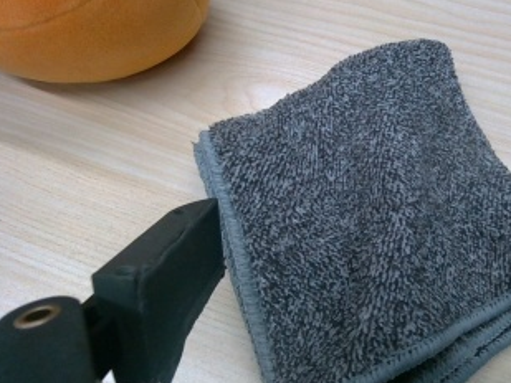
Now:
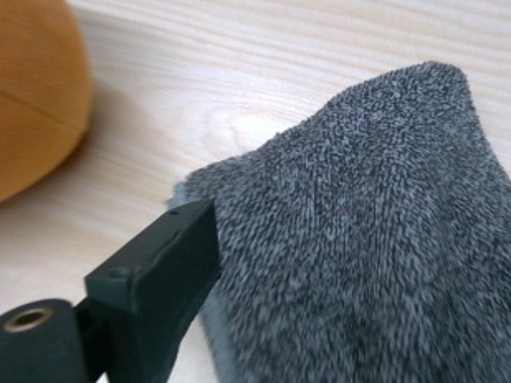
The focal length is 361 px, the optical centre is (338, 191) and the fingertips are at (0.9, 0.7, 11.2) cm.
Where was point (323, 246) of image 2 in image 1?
[325, 186]
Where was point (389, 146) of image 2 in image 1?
[382, 100]
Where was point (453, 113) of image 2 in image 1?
[438, 79]
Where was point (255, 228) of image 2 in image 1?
[268, 165]
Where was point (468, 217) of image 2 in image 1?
[448, 164]
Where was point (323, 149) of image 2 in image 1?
[326, 104]
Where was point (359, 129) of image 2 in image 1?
[357, 89]
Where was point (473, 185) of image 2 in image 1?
[454, 139]
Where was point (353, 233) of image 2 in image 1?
[350, 174]
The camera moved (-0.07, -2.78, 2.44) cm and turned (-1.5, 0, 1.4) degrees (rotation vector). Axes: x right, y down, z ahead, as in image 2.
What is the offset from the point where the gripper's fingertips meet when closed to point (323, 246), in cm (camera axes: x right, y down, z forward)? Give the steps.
In image 1: (325, 186)
Lens distortion: small
With the camera's turn undone = (325, 186) rotated by (1.5, 0, -1.4) degrees = (325, 177)
Shift in y = 177 - 246 = -69 px
Pixels from centre = 177 - 191 = -14 px
Depth = (focal length · move down - pixels from centre · move ahead) / shift = (361 · (-2.78) - (-14) · 2.44) / (-69) = (-1003.58 - (-34.16)) / (-69) = -969.42 / (-69) = 14.0 cm
Right of the camera = (x - centre x) · depth / focal length = (323 - 338) · 14.0 / 361 = -0.6 cm
Down from the camera = (y - centre y) · depth / focal length = (246 - 191) · 14.0 / 361 = 2.1 cm
From the fingertips = (right, down, depth) - fingertips = (-0.6, 2.1, 14.0) - (0.9, 0.7, 11.2) = (-1.5, 1.4, 2.8) cm
If I closed now, would that point be between the fingertips? no
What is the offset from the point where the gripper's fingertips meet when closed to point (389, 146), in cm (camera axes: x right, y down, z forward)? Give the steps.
In image 1: (382, 100)
Lens distortion: small
With the camera's turn undone = (382, 100) rotated by (1.5, 0, -1.4) degrees = (380, 89)
Shift in y = 89 - 146 = -57 px
Pixels from centre = 89 - 191 = -102 px
Depth = (focal length · move down - pixels from centre · move ahead) / shift = (361 · (-2.78) - (-102) · 2.44) / (-57) = (-1003.58 - (-248.88)) / (-57) = -754.7 / (-57) = 13.2 cm
Right of the camera = (x - centre x) · depth / focal length = (389 - 338) · 13.2 / 361 = 1.9 cm
Down from the camera = (y - centre y) · depth / focal length = (146 - 191) · 13.2 / 361 = -1.6 cm
From the fingertips = (right, down, depth) - fingertips = (1.9, -1.6, 13.2) - (0.9, 0.7, 11.2) = (1.0, -2.3, 2.0) cm
If I closed now, would that point be between the fingertips? no
